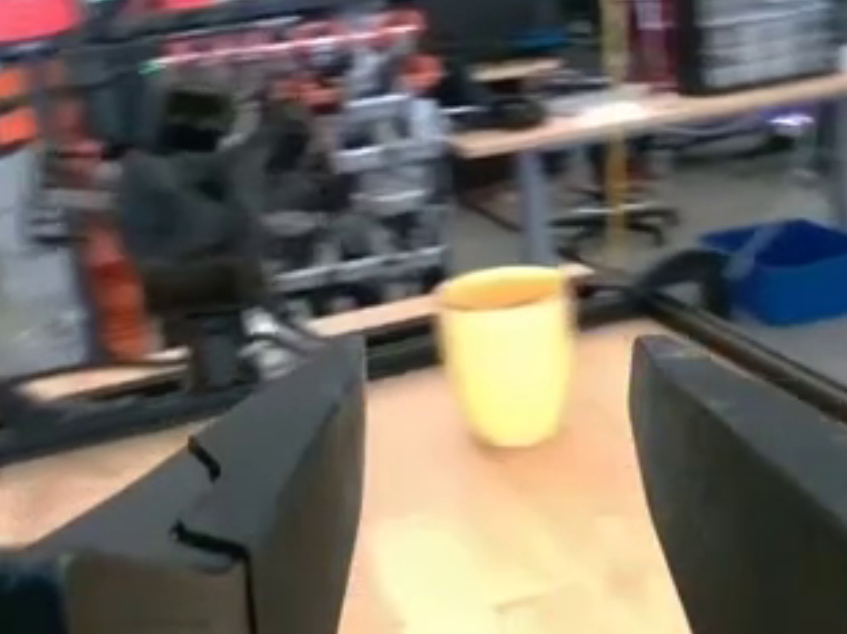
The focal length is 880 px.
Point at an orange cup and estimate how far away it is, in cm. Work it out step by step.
Location: (510, 352)
Endpoints: (501, 266), (519, 448)
Apparent span = √((519 - 501)² + (448 - 266)²) = 183 px
True span ≈ 12.1 cm
Distance = focal length · true span / apparent span = 880 · 12.1 / 183 = 58.2 cm
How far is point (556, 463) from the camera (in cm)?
55.1
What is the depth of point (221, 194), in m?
0.523
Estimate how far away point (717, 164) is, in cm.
473.3
